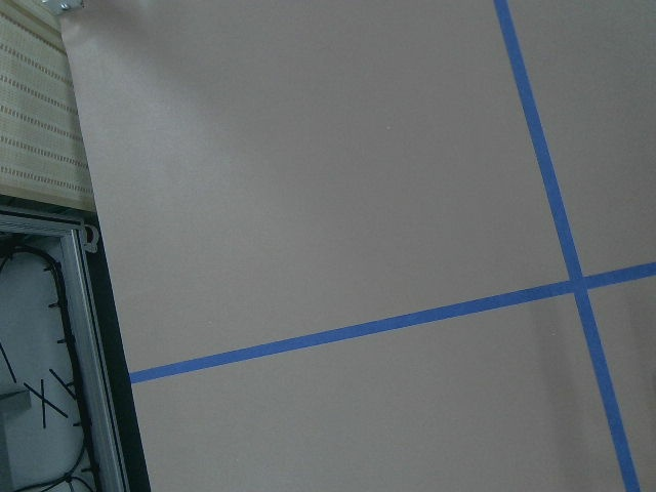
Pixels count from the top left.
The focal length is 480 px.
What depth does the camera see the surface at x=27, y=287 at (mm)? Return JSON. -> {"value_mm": 1291}
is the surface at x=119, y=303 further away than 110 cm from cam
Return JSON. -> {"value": false}
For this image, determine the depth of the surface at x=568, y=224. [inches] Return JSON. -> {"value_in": 14.7}
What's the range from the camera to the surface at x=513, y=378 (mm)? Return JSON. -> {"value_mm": 376}
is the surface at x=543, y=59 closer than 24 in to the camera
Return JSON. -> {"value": true}
